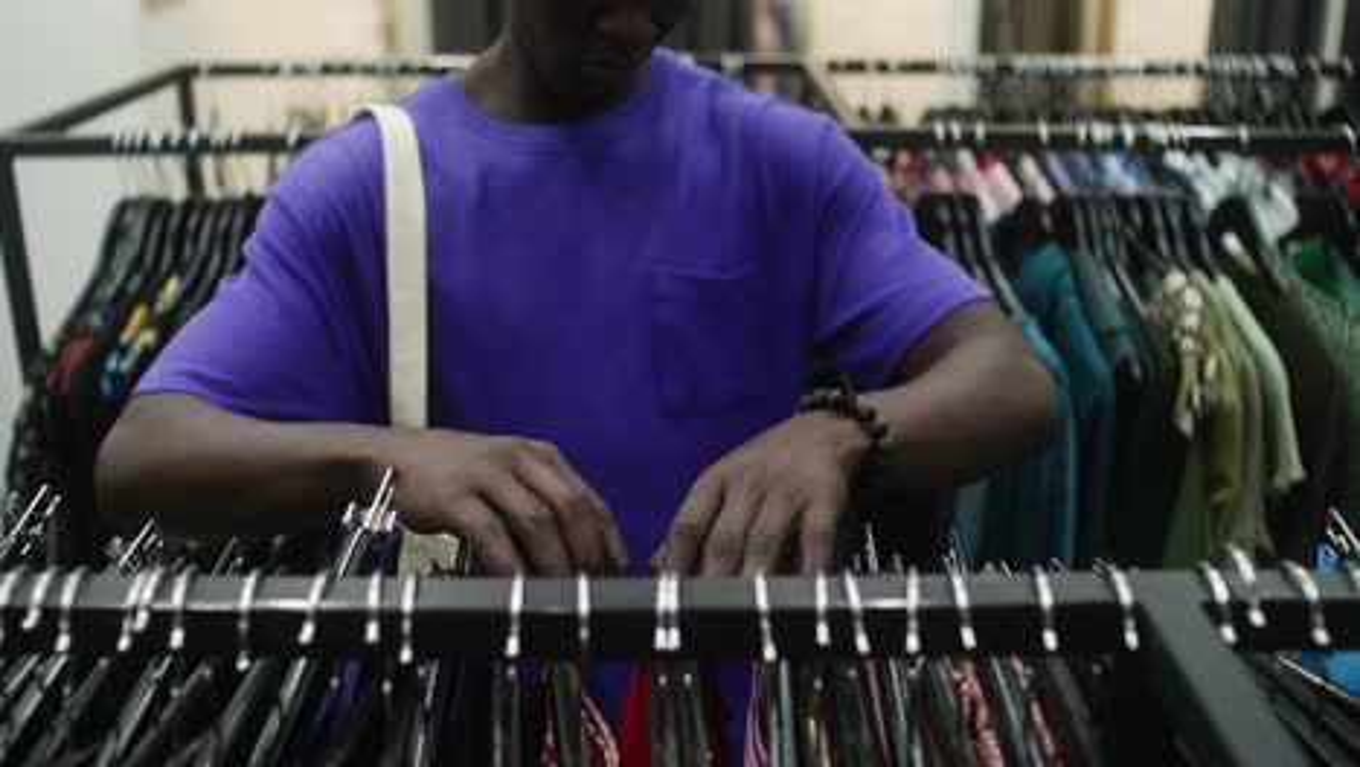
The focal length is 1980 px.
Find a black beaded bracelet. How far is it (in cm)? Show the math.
Location: (852, 414)
Edges: (812, 393), (890, 443)
Size in pixels = sqrt((890 - 812)**2 + (443 - 393)**2) = 93 px
Actual size ~ 7.7 cm
Depth = focal length * actual size / size in pixels = 1980 * 7.7 / 93 = 163.9 cm
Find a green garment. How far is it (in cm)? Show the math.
Location: (1134, 416)
Edges: (1097, 260), (1155, 565)
Size in pixels = sqrt((1155 - 1097)**2 + (565 - 260)**2) = 310 px
Actual size ~ 38.4 cm
Depth = focal length * actual size / size in pixels = 1980 * 38.4 / 310 = 245.3 cm
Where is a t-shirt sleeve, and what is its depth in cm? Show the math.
Location: (294, 300)
Edges: (245, 414), (370, 126)
Size in pixels = sqrt((370 - 245)**2 + (414 - 126)**2) = 314 px
Actual size ~ 29.8 cm
Depth = focal length * actual size / size in pixels = 1980 * 29.8 / 314 = 187.9 cm
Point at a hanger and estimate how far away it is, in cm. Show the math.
Location: (992, 260)
Edges: (966, 199), (1015, 315)
Size in pixels = sqrt((1015 - 966)**2 + (315 - 199)**2) = 126 px
Actual size ~ 15.9 cm
Depth = focal length * actual size / size in pixels = 1980 * 15.9 / 126 = 249.9 cm
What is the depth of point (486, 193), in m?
1.94
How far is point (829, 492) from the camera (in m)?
1.55
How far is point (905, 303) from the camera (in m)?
1.90
